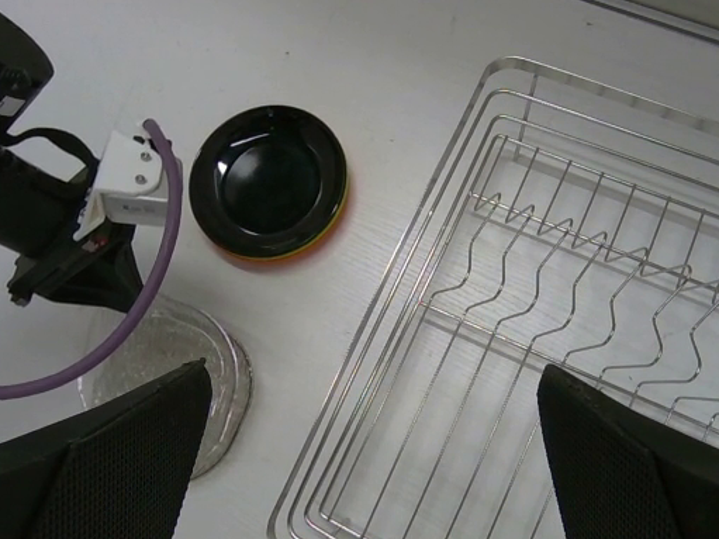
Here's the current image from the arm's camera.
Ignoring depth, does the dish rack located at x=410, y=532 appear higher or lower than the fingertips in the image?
lower
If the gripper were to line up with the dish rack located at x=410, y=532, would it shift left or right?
right
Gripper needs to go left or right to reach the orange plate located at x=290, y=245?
left
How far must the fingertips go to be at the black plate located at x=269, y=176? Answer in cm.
41.7 centimetres
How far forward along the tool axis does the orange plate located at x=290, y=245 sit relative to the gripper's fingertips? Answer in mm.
281 millimetres
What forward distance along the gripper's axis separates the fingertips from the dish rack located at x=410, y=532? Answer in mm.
67 millimetres
